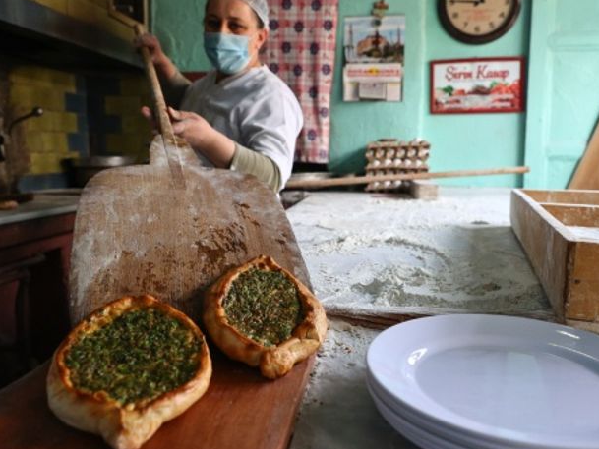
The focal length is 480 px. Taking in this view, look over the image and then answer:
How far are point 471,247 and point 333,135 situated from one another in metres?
2.61

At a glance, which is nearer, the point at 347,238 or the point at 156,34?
the point at 347,238

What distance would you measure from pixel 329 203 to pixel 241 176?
5.90ft

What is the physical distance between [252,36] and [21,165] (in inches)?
76.0

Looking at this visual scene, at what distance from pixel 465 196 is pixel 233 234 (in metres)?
2.67

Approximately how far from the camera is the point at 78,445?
2.16 ft

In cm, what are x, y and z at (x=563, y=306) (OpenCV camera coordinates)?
(56, 17, 98)

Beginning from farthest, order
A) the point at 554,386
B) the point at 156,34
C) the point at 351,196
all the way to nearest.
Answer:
the point at 156,34
the point at 351,196
the point at 554,386

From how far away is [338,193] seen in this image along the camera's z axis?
149 inches

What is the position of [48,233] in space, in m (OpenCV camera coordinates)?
(-1.11, 0.04, 2.18)

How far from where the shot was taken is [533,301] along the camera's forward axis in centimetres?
113

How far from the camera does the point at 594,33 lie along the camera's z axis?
3659 millimetres

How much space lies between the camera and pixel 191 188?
4.03 feet

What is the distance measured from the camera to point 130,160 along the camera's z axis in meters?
3.40

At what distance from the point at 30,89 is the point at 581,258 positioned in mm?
3253

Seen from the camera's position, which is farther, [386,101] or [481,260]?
[386,101]

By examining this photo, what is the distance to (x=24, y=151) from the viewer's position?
3.05 meters

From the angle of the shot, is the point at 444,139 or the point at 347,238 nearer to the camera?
the point at 347,238

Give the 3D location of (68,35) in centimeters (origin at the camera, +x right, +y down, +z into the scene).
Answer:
(-124, -102, 261)

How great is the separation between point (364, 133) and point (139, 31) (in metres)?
2.21

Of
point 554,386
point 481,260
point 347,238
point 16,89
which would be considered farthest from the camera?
point 16,89

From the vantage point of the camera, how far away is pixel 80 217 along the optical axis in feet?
3.46

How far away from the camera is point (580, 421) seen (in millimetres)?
620
